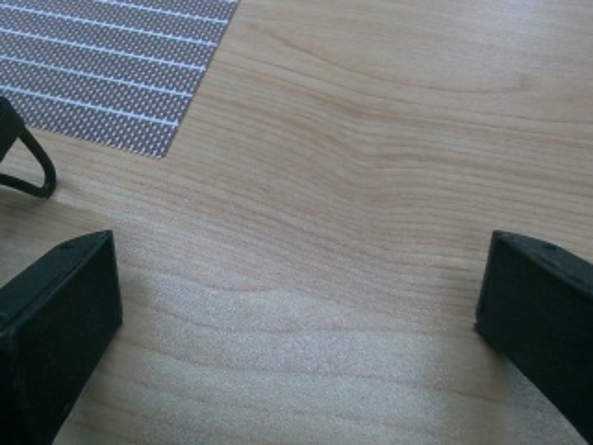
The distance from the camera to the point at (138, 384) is 8.9 cm.
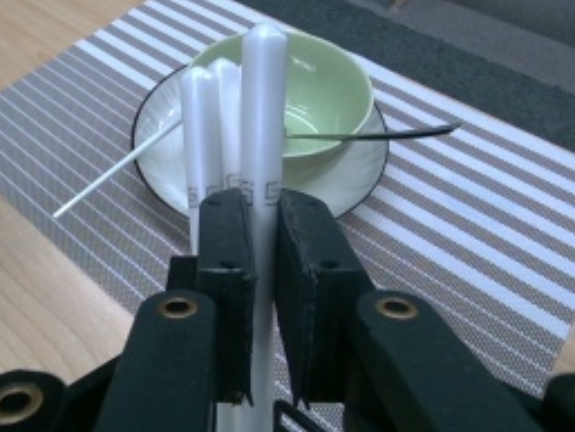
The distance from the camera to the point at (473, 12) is 153.5 cm.
